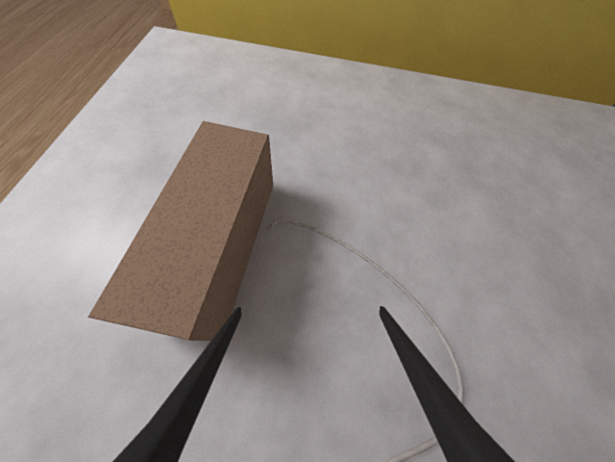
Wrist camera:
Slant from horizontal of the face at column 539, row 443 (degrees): 0
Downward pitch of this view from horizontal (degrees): 64
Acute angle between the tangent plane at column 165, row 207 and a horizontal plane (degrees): 0
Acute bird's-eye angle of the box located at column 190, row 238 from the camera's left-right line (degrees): 79
